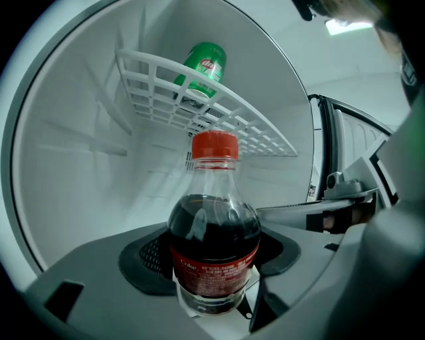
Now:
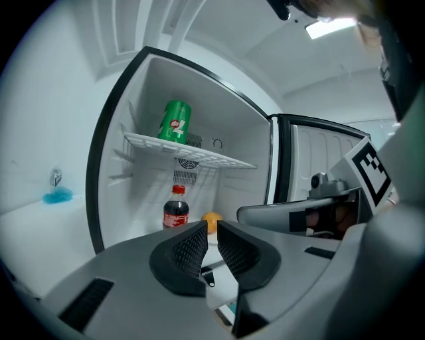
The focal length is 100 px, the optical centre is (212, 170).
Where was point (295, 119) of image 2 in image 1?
[336, 103]
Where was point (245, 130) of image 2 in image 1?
[279, 109]
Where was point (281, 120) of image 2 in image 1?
[324, 102]
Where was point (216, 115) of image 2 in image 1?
[251, 82]
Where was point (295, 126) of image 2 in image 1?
[339, 111]
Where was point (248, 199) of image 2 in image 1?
[283, 195]
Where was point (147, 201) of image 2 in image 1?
[146, 194]
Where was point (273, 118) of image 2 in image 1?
[313, 99]
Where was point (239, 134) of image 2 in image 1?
[270, 114]
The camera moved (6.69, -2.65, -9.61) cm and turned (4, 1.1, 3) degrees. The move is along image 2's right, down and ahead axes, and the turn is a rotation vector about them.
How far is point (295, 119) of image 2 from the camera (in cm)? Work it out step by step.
Match in image 1: (336, 103)
Lens distortion: too large to triangulate
Depth ~ 24.0 cm
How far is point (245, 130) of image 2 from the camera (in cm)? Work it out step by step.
Match in image 1: (279, 109)
Lens distortion: too large to triangulate
Depth ~ 36.4 cm
